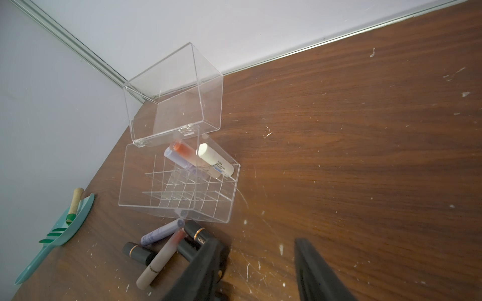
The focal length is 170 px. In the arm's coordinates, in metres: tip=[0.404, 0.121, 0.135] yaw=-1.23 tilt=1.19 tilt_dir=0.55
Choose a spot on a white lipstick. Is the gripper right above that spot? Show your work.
White lipstick: at (215, 163)
Where the gripper would land: (301, 269)
Offset right in the image ~ -0.092 m
Offset up in the image ~ 0.124 m
Image right, in the arm's axes = (cos(yaw), sin(yaw)) = (cos(-1.23), sin(-1.23)) = (0.334, -0.942)
Image up, in the arm's axes = (-sin(yaw), cos(yaw)) = (0.942, 0.334)
Move = offset right * image right + offset up * image up = -0.092 * (0.334, -0.942) + 0.124 * (0.942, 0.334) = (0.086, 0.128) m
New position = tip + move = (0.404, 0.121) + (0.086, 0.128) = (0.490, 0.249) m
Distance to move = sqrt(0.086**2 + 0.128**2) = 0.154 m
Lined up (within 0.02 m)? 0.154 >= 0.02, so no
